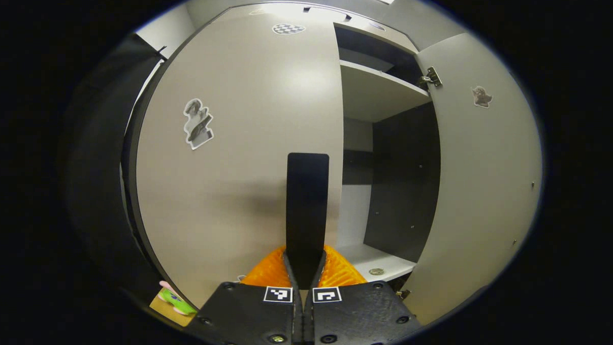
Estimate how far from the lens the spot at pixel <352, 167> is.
Roughly 487 millimeters from the viewpoint.
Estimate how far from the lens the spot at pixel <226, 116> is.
Roughly 141 millimeters from the viewpoint.
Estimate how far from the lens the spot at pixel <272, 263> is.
Roughly 104 millimeters from the viewpoint.
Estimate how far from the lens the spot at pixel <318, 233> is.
Roughly 119 millimeters from the viewpoint.
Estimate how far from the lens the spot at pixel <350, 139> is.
Roughly 481 millimeters from the viewpoint.
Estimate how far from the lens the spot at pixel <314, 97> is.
Roughly 159 millimeters from the viewpoint.
